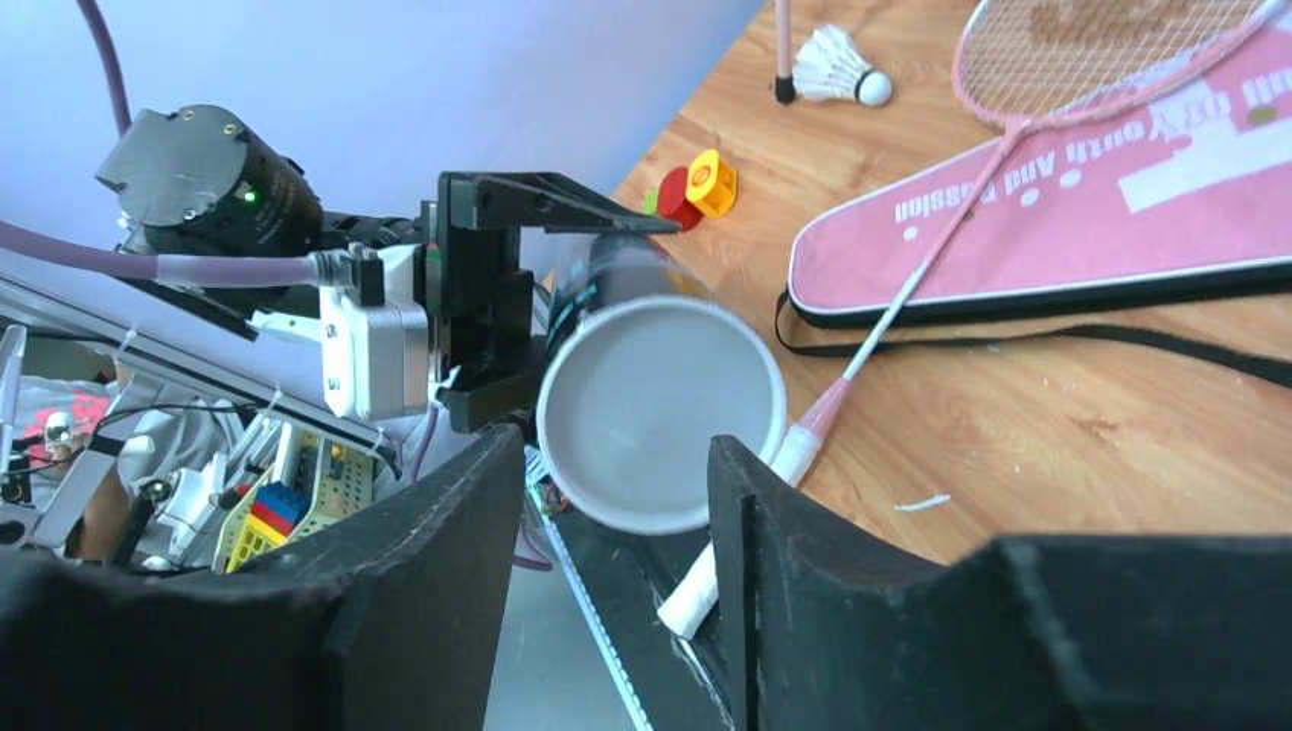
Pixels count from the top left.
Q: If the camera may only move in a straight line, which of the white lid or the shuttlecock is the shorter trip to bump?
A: the white lid
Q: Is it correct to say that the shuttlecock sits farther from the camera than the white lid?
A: yes
